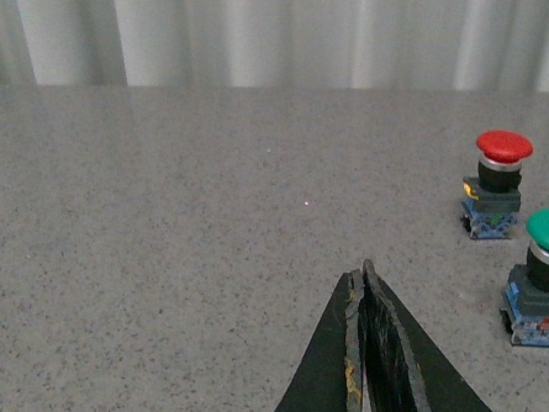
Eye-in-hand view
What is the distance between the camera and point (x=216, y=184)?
44.2 centimeters
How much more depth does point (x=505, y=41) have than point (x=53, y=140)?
8.2 centimeters
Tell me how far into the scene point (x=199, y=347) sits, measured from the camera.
28.7 centimeters
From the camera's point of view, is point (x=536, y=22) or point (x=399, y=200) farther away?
Point (x=536, y=22)
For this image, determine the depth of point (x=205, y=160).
48.0 centimeters
